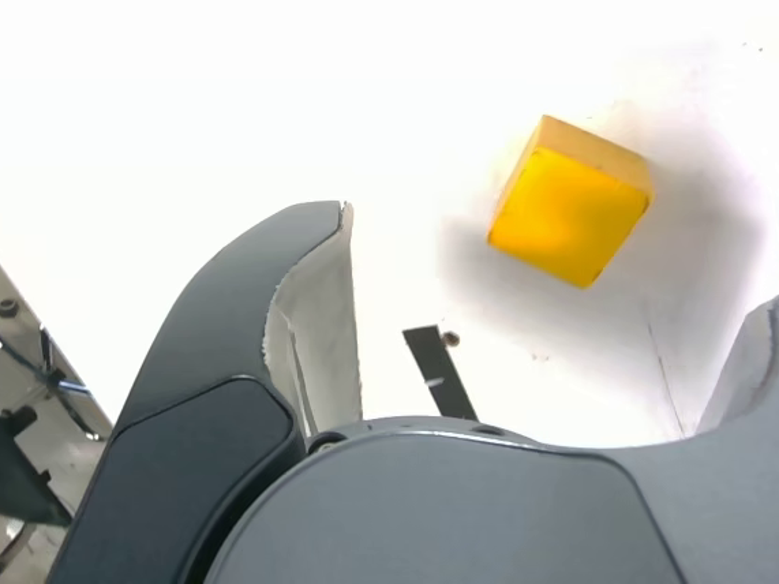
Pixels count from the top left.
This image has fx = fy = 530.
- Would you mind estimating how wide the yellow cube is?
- 4.2 cm
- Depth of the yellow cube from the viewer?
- 17.3 cm
